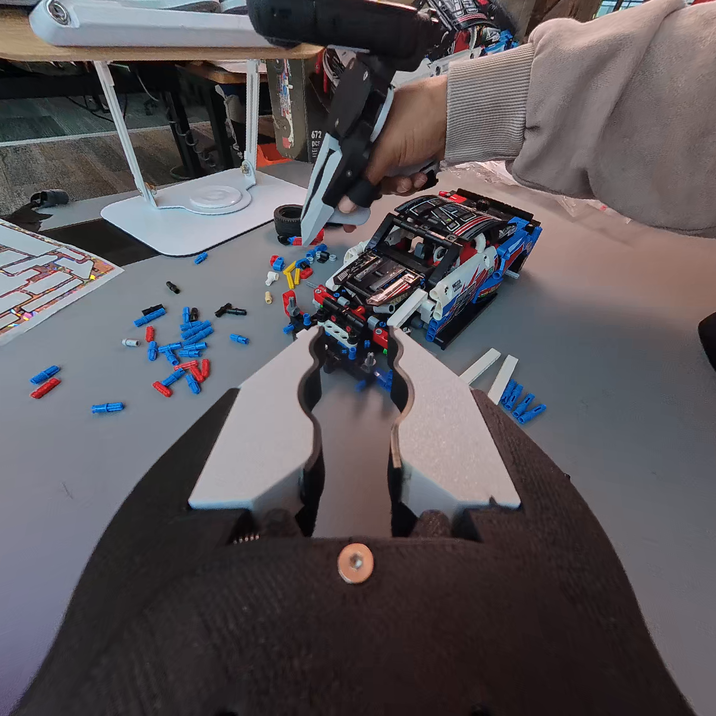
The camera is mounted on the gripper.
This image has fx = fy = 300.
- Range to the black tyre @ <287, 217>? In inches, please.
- 14 inches.
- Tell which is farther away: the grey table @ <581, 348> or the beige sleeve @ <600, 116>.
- The grey table.
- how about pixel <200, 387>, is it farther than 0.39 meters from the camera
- No.
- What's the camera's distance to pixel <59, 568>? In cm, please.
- 14 centimeters.
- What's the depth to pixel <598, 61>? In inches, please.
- 8 inches.
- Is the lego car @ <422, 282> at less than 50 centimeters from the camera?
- Yes.
